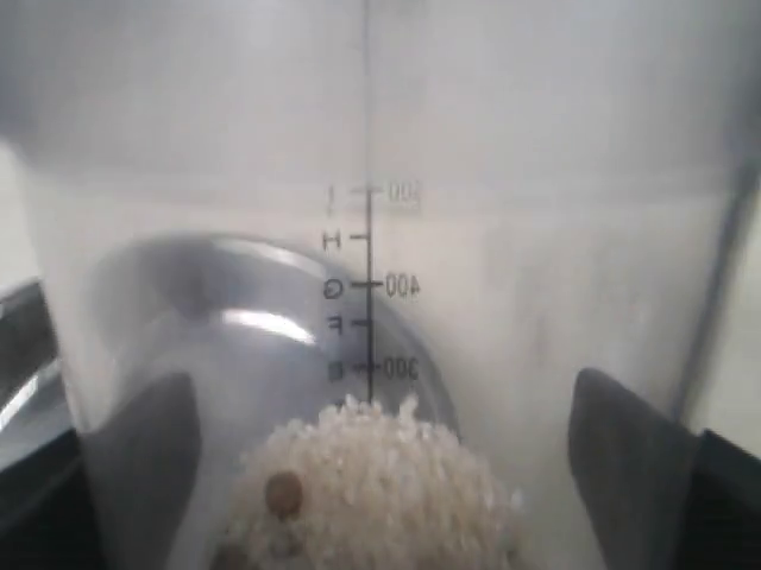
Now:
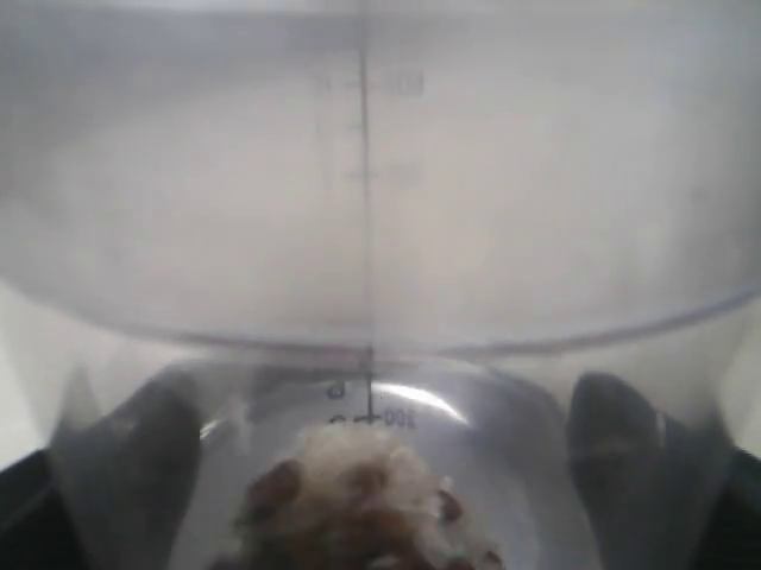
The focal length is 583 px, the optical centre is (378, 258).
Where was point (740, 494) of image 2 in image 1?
on the gripper
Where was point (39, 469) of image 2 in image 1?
on the gripper
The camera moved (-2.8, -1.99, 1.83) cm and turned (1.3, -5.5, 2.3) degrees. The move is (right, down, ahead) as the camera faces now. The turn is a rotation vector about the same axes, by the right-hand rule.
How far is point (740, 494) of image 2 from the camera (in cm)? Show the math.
In image 1: it moves with the camera, so can't triangulate
Estimated depth: about 7.5 cm
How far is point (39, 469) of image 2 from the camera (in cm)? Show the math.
In image 1: it moves with the camera, so can't triangulate
Estimated depth: about 8.4 cm
